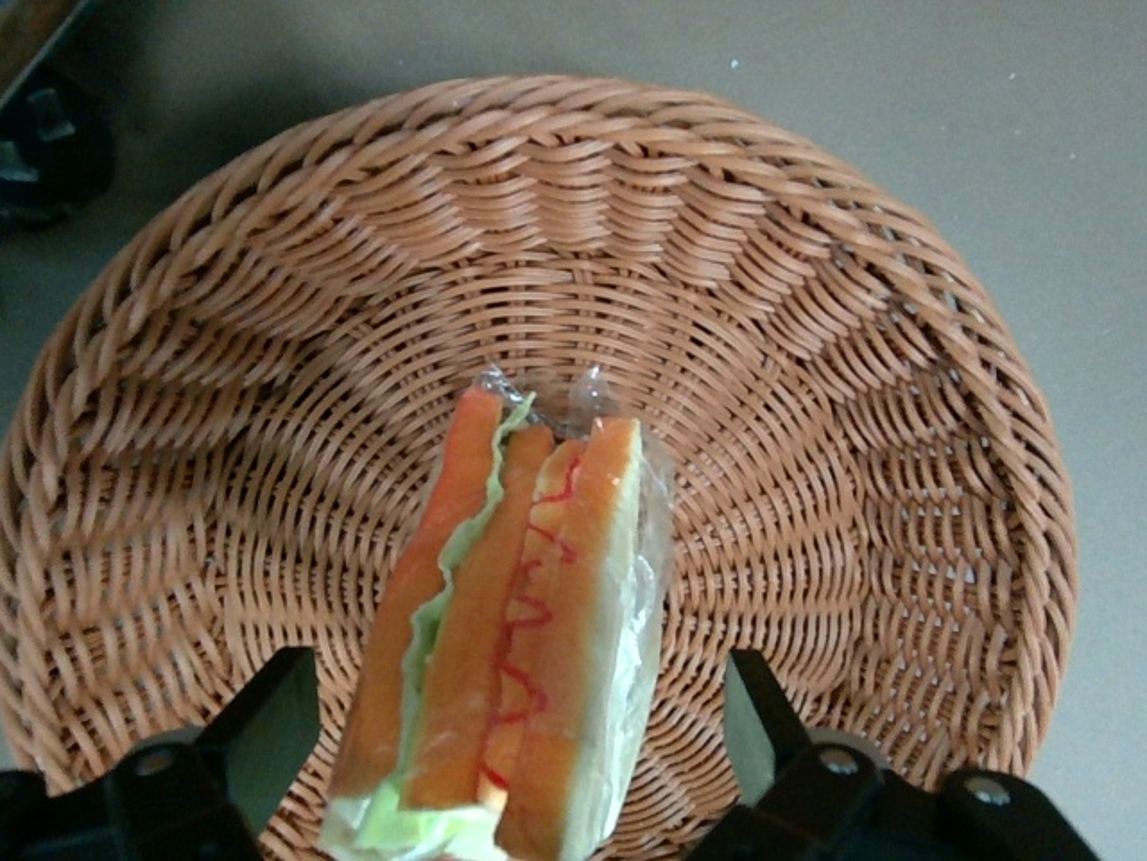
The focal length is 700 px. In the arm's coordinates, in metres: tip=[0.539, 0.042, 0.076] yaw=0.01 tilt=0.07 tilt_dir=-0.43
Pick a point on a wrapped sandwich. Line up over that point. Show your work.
Wrapped sandwich: at (509, 628)
Spot straight below the gripper: (526, 662)
Error right in the picture ≈ -0.003 m
Error up in the picture ≈ 0.021 m
Picture right, in the arm's axes = (cos(yaw), sin(yaw)) = (cos(0.01), sin(0.01)) = (1.000, 0.010)
Picture up, in the arm's axes = (-sin(yaw), cos(yaw)) = (-0.010, 1.000)
Move = error right · picture right + error up · picture up = -0.003 · (1.000, 0.010) + 0.021 · (-0.010, 1.000) = (-0.003, 0.021) m
Goal = tip + move = (0.539, 0.042) + (-0.003, 0.021) = (0.536, 0.063) m
Distance to move = √((-0.003)² + 0.021²) = 0.021 m
Lined up before moving (within 0.02 m)? 0.021 ≥ 0.02, so no
